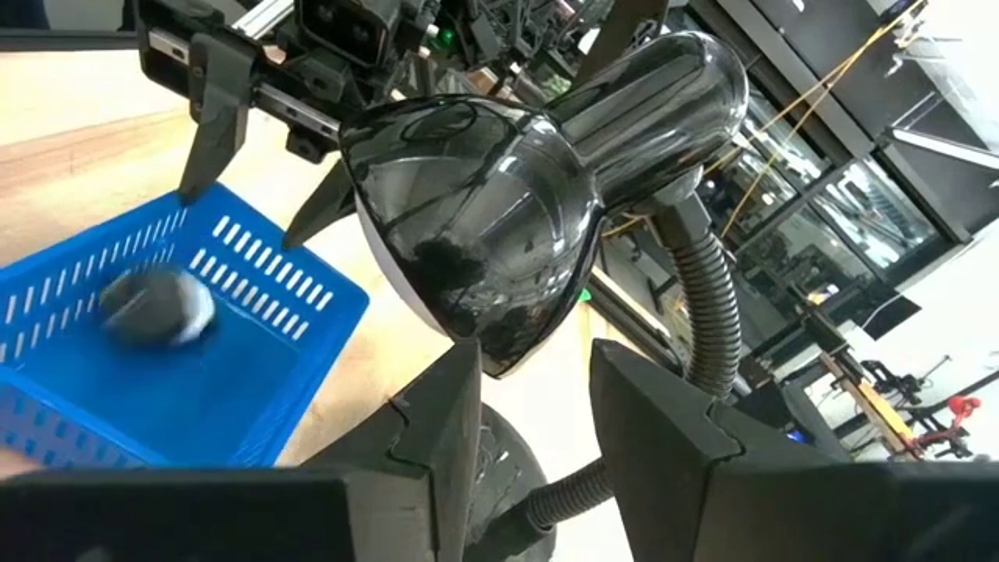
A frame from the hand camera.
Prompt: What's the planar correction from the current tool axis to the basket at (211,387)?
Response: Go 6.2 inches to the left and 3.5 inches down.

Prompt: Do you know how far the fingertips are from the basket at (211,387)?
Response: It measures 8.7 inches.

